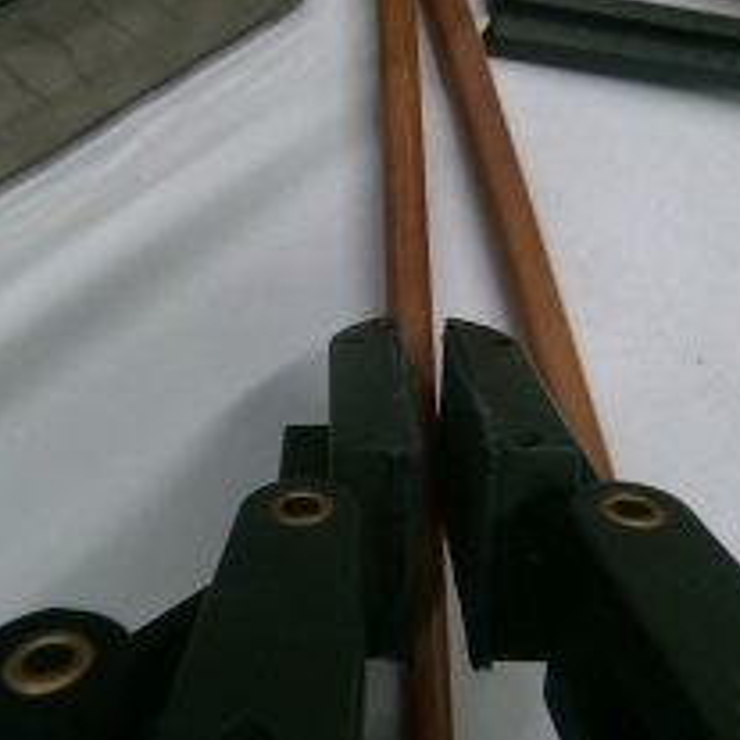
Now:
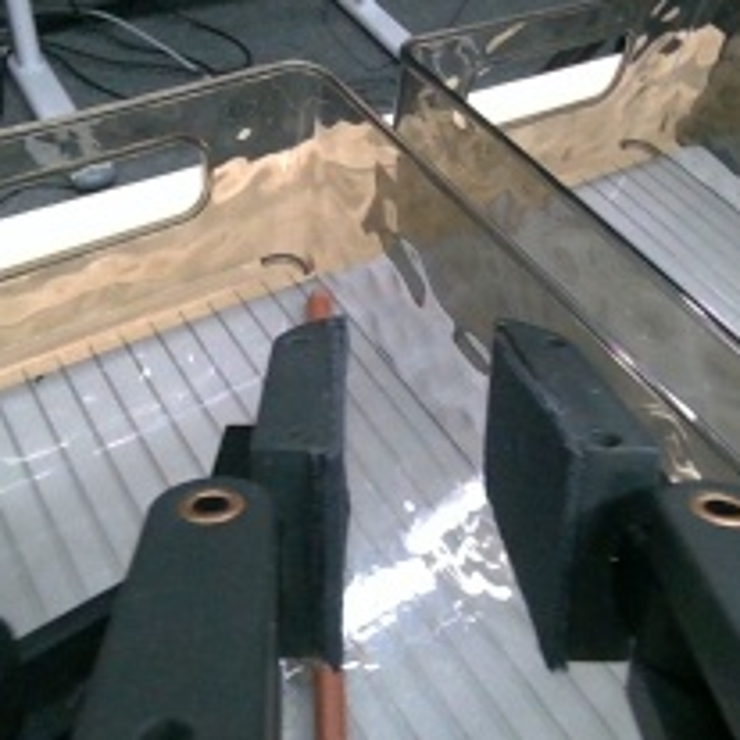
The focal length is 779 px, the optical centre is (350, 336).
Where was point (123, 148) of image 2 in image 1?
out of view
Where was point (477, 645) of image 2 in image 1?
out of view
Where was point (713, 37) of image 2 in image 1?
out of view
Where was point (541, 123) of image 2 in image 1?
out of view
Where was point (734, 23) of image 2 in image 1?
out of view
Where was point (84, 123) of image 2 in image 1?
out of view
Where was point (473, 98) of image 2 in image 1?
out of view
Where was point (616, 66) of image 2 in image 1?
out of view
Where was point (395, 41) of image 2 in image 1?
out of view
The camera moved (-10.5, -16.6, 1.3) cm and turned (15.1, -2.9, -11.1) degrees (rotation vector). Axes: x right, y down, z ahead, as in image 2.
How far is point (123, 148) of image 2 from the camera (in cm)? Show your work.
In image 1: out of view, so can't triangulate
Depth by eye ≈ 20.7 cm
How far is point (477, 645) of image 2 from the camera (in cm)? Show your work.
In image 1: out of view, so can't triangulate
Depth by eye ≈ 19.4 cm
